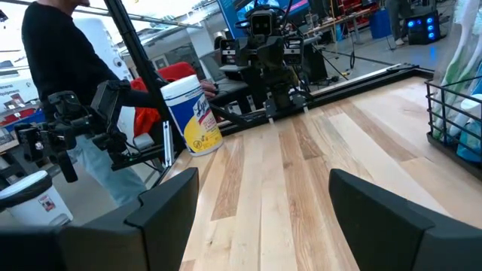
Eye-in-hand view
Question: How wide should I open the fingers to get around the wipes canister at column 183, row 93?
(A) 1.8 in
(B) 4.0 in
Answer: B

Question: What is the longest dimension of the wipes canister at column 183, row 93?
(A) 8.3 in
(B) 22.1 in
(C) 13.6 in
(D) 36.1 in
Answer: A

